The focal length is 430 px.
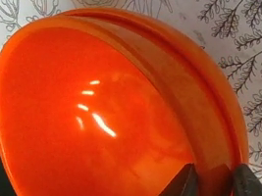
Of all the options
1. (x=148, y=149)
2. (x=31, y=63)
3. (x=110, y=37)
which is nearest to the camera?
(x=110, y=37)

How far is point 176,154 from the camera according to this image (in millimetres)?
191

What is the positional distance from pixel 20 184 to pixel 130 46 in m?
0.096

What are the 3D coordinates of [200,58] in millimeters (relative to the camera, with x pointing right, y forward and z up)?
(25, 149, 14)

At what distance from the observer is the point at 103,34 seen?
14.0 centimetres

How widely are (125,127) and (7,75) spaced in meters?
0.056

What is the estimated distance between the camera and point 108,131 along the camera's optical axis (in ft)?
0.686

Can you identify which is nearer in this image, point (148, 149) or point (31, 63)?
point (31, 63)

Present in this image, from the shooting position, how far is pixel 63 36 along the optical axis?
0.577ft

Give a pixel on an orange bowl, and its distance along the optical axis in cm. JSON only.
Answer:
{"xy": [102, 126], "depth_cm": 20.9}

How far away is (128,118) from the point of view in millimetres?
204

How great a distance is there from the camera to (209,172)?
0.130 metres

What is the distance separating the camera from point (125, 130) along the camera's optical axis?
206 millimetres

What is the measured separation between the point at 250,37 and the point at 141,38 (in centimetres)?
6.6

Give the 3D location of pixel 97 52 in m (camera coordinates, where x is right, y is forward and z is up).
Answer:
(-0.013, 0.186, 0.019)

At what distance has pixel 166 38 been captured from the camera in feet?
0.480

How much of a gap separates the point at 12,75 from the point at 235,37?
9.6 centimetres
